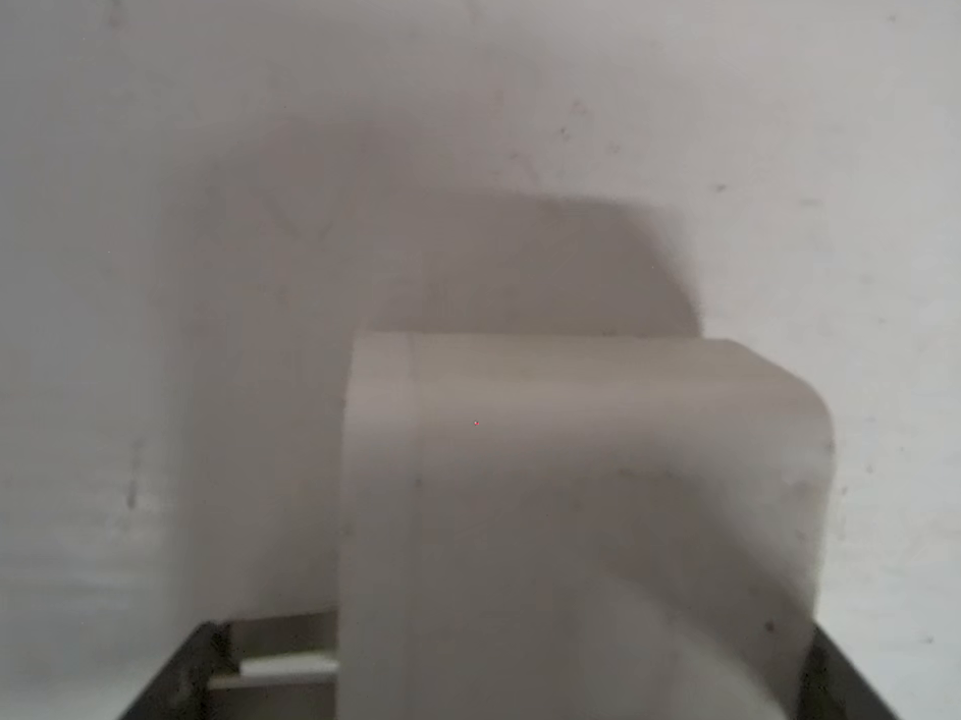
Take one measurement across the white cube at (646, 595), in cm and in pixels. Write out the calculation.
Real span ≈ 5.4 cm
Edges: (339, 592), (817, 598)
Apparent span = √((817 - 339)² + (598 - 592)²) = 478 px
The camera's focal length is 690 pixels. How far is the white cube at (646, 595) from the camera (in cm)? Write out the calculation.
Depth = focal length × real span / apparent span = 690 × 5.4 / 478 = 7.8 cm
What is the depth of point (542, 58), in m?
0.09
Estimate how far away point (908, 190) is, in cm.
10.6
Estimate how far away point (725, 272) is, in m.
0.10
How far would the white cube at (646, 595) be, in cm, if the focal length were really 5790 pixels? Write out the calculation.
Depth = focal length × real span / apparent span = 5790 × 5.4 / 478 = 65.4 cm
